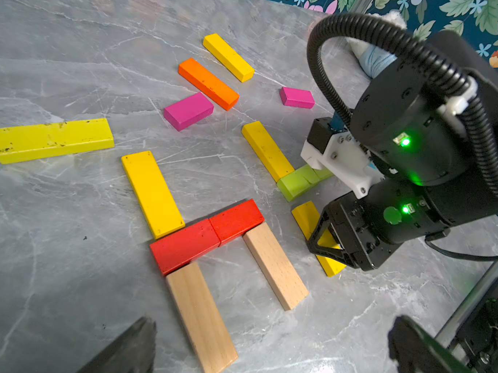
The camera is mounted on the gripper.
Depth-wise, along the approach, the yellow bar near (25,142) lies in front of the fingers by 15.7 cm.
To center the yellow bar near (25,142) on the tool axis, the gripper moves 23.3 cm left and 2.4 cm up.
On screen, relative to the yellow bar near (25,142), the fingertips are lower.
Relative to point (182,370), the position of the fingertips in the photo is higher.
